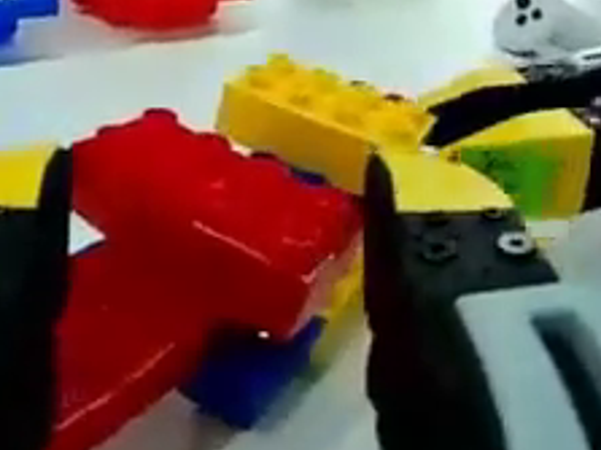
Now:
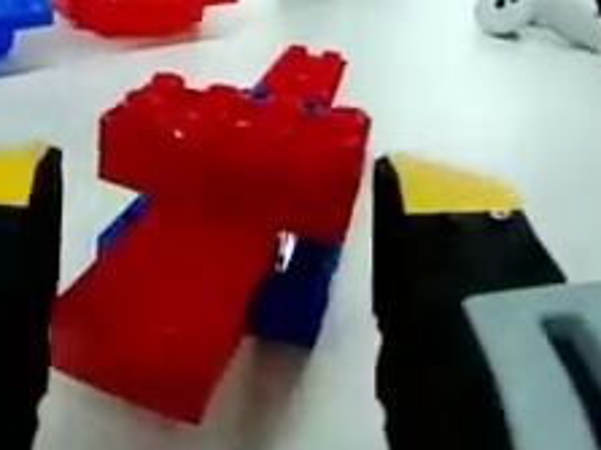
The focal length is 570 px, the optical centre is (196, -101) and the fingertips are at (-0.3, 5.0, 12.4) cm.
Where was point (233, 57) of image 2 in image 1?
[243, 58]
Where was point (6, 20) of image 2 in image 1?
[10, 6]
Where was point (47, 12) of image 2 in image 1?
out of view
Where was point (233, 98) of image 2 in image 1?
[217, 147]
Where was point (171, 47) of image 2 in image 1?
[180, 43]
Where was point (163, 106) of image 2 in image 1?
[141, 149]
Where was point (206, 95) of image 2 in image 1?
[191, 139]
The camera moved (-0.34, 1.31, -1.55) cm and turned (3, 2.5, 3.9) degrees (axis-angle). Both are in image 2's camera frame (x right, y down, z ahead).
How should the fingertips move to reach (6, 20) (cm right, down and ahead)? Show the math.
Match in image 1: (10, 6)
Lens distortion: large, but it has little effect on this depth
With the camera's turn undone = (10, 6) rotated by (-3, -2.5, -3.9) degrees = (-11, 53)
Shift in y = 53 - 20 = 33 px
Pixels from centre = 53 - (-101) = 154 px
Depth = (focal length × move down - pixels from centre × move ahead) / shift = (570 × 1.31 - 154 × (-1.55)) / 33 = (746.7 - (-238.7)) / 33 = 985.4 / 33 = 29.9 cm
Right of the camera ≈ -10.5 cm
Down from the camera ≈ 6.7 cm
Offset = (right, down, depth) - fingertips = (-10.5, 6.7, 29.9) - (-0.3, 5.0, 12.4) = (-10.2, 1.7, 17.5) cm
Is that point where the fingertips would close? no
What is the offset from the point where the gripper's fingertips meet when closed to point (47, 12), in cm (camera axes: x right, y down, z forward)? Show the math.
Match in image 1: out of view, so can't triangulate
Depth ≈ 31.7 cm
Right of the camera ≈ -8.6 cm
Down from the camera ≈ 6.5 cm
Offset = (right, down, depth) - fingertips = (-8.6, 6.5, 31.7) - (-0.3, 5.0, 12.4) = (-8.3, 1.5, 19.3) cm
Is that point where the fingertips would close? no
